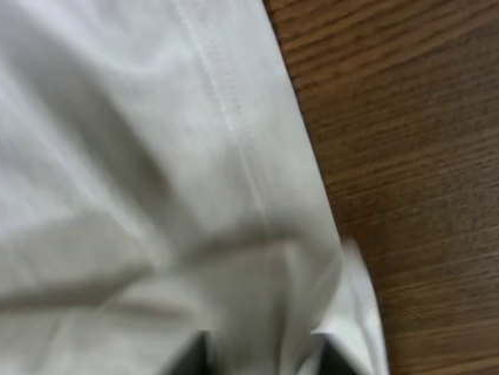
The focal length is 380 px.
Q1. If the hand keeps moving straight where it points, how far until the fingertips are level with the white cloth near column 115, row 220?
A) 2.0 cm
B) 5.9 cm
C) 10.2 cm
D) 3.5 cm
A1. B

Q2. Is the white cloth near column 115, row 220 on the left or right of the gripper as seen in the photo?
A) left
B) right
A2. A

Q3. As viewed from the wrist camera, by how much is the white cloth near column 115, row 220 above or below the gripper's line, in centimetres?
A3. Up by 0.6 cm

